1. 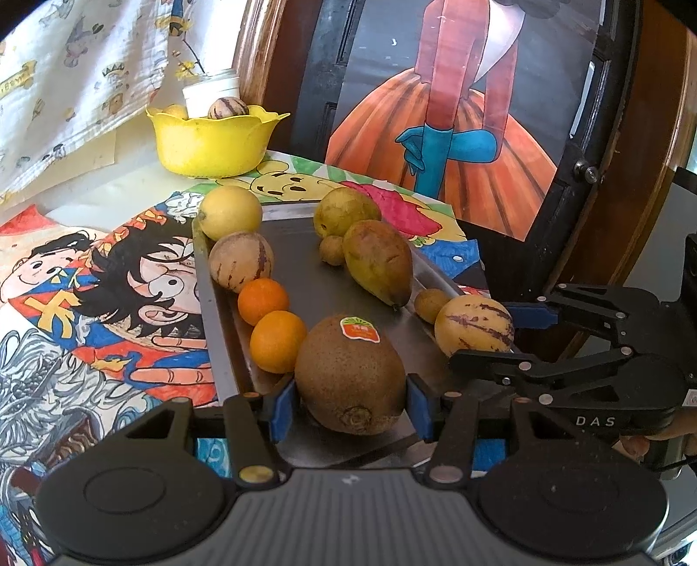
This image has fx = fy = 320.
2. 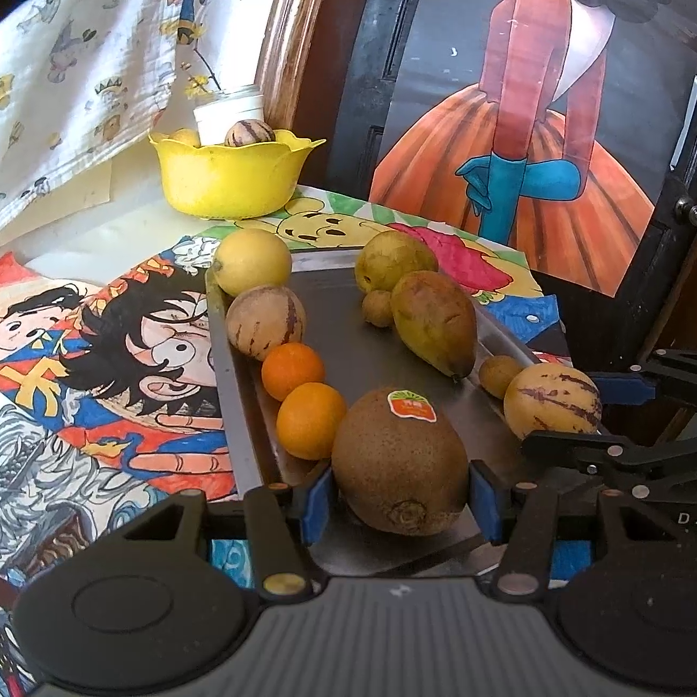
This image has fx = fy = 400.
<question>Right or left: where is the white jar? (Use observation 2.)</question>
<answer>left</answer>
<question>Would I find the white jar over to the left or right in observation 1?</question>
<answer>left</answer>
